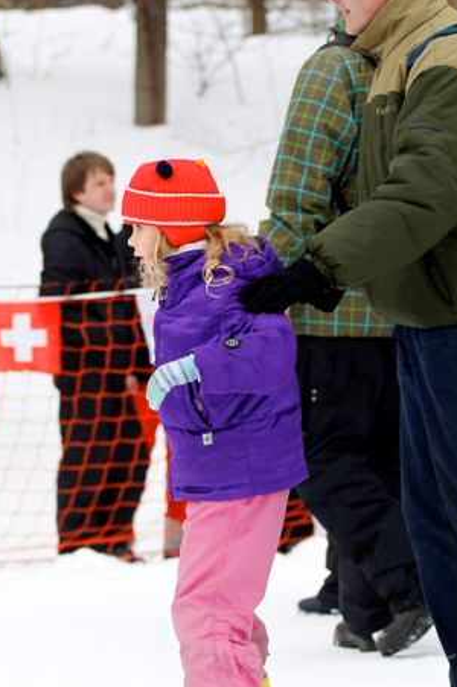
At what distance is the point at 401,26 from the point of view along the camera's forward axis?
6770mm

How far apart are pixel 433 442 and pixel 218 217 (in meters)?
0.67

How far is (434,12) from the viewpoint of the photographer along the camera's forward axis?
6775mm

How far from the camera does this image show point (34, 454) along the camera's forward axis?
75.0ft

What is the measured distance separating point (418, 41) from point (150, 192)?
0.65 m

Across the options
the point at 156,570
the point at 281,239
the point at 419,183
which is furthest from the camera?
the point at 156,570

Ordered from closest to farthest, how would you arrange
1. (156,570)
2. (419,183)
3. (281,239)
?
1. (419,183)
2. (281,239)
3. (156,570)

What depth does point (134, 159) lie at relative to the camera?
3348 centimetres

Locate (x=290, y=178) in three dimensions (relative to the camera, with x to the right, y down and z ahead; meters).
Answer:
(0.18, -0.47, 9.05)

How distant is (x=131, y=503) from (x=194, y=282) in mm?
8054

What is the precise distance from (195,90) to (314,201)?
2867cm

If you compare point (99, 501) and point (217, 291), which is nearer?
point (217, 291)

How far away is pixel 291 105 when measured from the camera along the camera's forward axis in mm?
9090

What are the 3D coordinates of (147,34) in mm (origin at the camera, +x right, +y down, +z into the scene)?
(-901, -3419, 34912)

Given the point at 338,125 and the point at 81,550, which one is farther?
the point at 81,550

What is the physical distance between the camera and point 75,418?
14377 millimetres

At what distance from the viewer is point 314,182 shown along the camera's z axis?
9.04 meters

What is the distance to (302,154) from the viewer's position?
9028 mm

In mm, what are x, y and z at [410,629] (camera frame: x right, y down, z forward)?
(544, 856, 9436)

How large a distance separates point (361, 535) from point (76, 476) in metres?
5.02

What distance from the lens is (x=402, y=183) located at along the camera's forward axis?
6158 millimetres

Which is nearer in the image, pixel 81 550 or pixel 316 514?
pixel 316 514

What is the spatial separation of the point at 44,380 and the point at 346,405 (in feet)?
54.3
